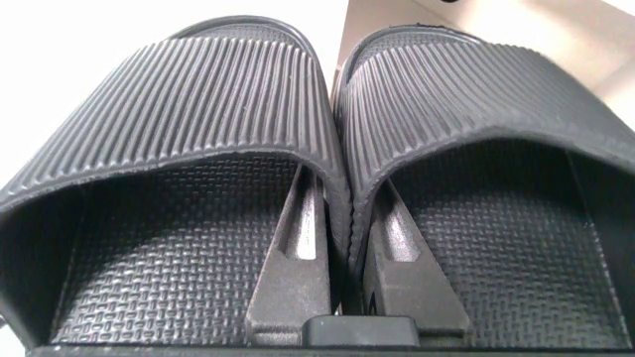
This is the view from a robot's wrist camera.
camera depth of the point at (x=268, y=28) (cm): 17.5
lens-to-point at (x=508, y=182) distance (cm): 11.6
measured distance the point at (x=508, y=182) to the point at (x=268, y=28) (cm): 14.0
